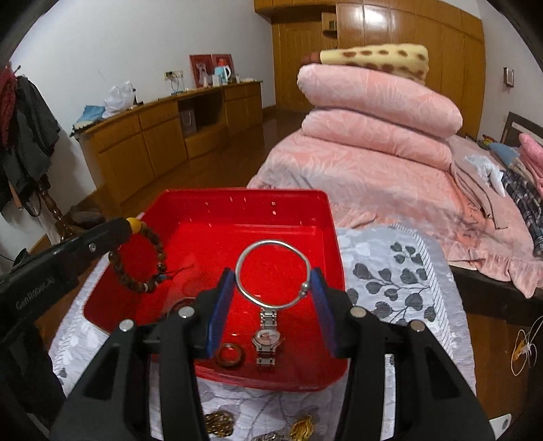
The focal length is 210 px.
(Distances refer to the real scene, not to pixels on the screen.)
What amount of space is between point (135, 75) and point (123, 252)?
202.2 centimetres

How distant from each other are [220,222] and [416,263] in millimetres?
303

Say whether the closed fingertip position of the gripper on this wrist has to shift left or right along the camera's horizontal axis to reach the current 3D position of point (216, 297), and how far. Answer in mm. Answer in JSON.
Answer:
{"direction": "left", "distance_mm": 27}

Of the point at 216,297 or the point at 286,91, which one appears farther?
the point at 286,91

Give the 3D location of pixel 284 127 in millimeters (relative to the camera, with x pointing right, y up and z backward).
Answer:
(153, 1244, -2512)

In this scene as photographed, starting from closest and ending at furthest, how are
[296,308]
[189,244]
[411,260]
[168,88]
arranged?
1. [296,308]
2. [411,260]
3. [189,244]
4. [168,88]

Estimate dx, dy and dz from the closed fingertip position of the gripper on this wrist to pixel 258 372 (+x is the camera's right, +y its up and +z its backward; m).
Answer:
(-0.015, -0.106, -0.031)

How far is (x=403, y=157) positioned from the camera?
0.64m

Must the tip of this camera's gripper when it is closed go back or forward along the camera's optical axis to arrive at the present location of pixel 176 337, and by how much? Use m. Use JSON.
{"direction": "back", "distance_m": 0.069}

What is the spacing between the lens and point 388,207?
55.1 cm

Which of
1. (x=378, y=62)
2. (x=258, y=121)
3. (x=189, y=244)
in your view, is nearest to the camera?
(x=189, y=244)

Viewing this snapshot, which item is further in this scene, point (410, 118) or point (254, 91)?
point (254, 91)

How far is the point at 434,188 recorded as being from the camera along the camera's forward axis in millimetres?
517

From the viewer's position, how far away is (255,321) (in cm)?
20.5

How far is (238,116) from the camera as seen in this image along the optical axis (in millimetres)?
2100

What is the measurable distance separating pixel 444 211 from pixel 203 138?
1856 millimetres

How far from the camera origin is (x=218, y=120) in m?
1.97

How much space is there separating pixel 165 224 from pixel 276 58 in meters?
3.94

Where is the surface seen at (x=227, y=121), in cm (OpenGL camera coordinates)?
(-47.9, 106.4, -197.7)

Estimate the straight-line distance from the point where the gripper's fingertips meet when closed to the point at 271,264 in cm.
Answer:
13.8

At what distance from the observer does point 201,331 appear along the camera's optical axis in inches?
2.70

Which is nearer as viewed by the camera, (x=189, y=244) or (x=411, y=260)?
(x=411, y=260)

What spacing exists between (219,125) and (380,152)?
1.73 meters

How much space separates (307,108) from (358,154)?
10.362ft

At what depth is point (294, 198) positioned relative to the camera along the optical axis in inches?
11.04

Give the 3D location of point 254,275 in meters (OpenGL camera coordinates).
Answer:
(-0.023, -0.066, -0.253)

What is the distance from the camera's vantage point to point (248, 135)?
2.25m
